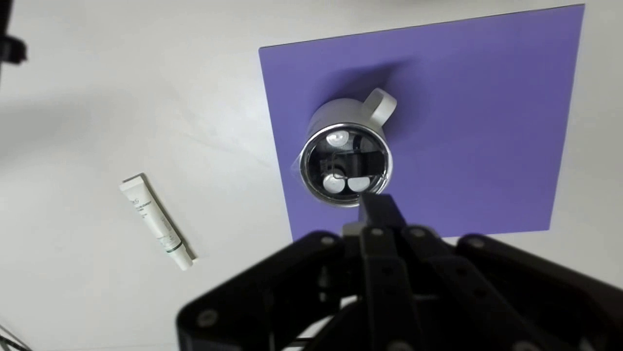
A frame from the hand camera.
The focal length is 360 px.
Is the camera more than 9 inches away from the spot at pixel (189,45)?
yes
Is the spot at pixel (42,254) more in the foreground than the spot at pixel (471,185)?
no
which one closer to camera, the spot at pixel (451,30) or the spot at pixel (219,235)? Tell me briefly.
Closer: the spot at pixel (451,30)
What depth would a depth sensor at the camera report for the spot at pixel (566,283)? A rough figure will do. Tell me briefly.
About 4 inches.
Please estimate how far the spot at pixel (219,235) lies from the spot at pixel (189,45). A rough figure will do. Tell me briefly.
approx 10 inches
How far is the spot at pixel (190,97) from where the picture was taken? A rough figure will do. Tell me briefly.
That's 16 inches.
